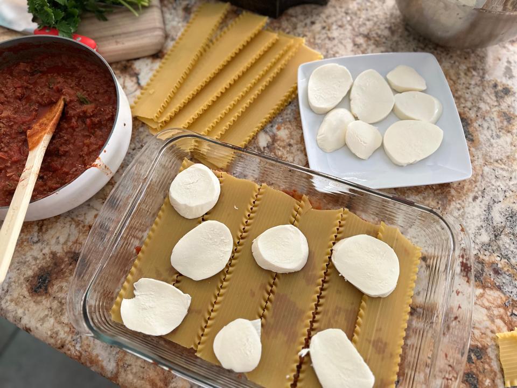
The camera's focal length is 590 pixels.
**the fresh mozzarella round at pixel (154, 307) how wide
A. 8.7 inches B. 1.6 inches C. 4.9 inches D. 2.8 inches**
D

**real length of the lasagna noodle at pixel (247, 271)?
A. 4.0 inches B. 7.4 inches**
B

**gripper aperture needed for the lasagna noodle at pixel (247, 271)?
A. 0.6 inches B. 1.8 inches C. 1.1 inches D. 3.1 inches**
B

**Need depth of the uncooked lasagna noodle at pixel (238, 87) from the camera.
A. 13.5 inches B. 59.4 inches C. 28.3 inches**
C

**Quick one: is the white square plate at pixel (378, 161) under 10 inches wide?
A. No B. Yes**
B

